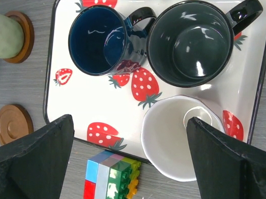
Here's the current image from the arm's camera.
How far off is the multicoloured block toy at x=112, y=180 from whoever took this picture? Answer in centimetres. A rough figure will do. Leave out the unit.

31

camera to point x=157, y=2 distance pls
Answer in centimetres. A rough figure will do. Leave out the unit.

32

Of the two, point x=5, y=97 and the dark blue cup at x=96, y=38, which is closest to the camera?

dark blue cup at x=96, y=38

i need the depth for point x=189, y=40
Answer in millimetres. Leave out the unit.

301

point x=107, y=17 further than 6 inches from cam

yep

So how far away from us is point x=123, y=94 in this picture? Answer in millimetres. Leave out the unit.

364

